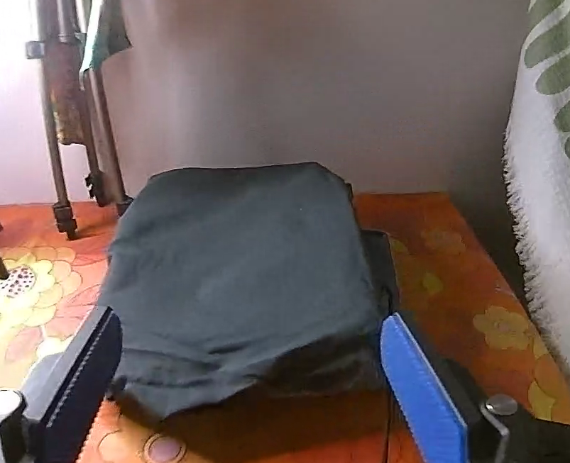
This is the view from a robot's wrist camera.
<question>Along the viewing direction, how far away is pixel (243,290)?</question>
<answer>36.7 cm.</answer>
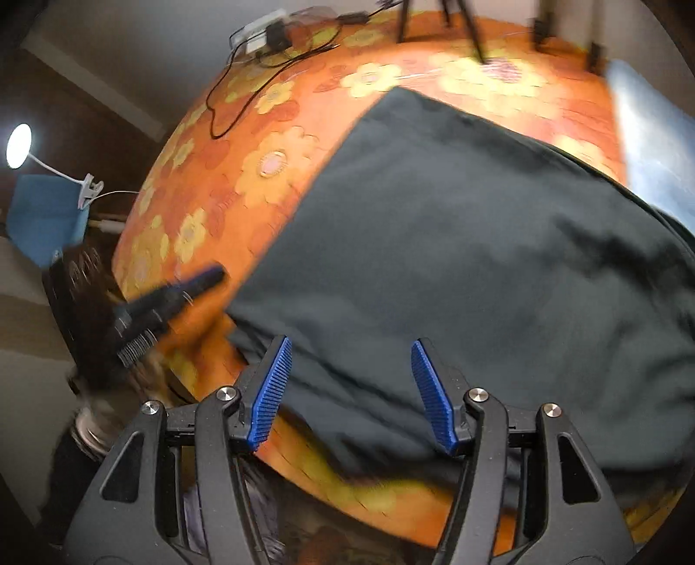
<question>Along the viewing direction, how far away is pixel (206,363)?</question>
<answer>24.3 cm.</answer>
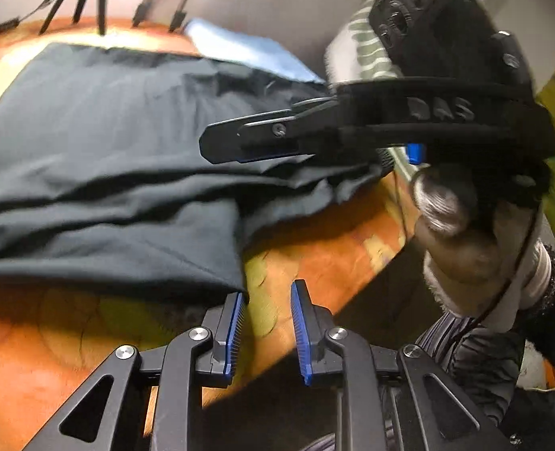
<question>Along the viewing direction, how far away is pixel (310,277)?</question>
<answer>17.9 cm.</answer>
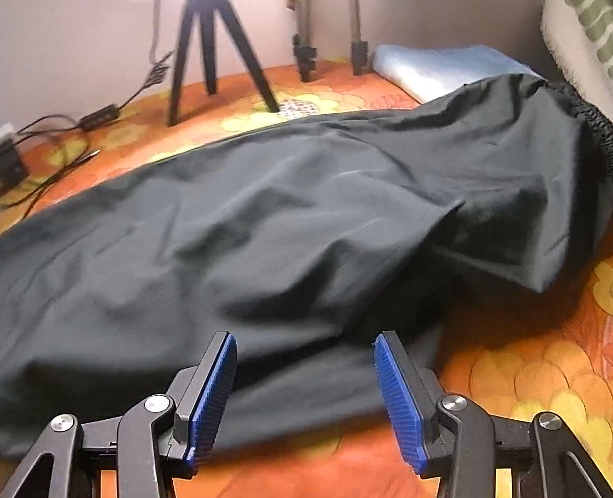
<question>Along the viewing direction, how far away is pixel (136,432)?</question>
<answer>6.2 cm.</answer>
